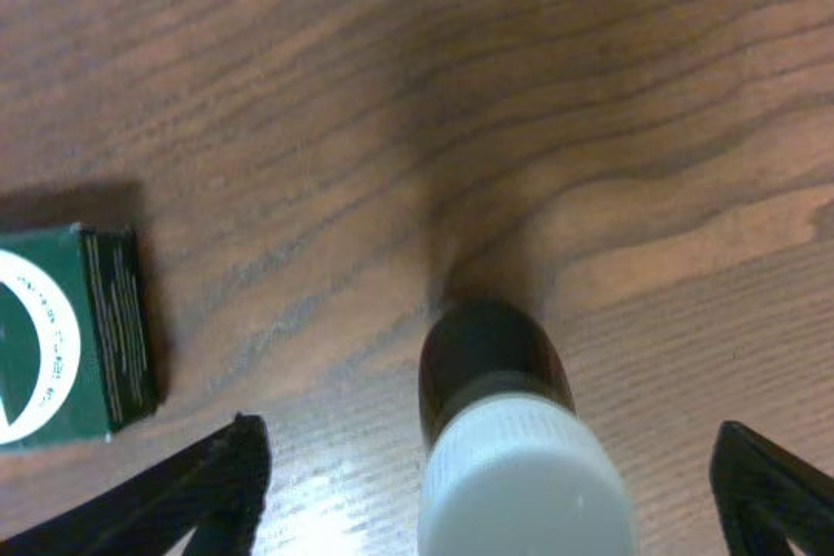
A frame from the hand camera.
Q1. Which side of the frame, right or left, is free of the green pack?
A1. Right.

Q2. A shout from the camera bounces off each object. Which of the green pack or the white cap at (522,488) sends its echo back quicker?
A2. The white cap.

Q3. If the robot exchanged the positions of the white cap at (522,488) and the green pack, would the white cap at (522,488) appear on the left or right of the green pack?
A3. Left.

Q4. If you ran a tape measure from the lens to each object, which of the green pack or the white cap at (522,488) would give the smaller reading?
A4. The white cap.

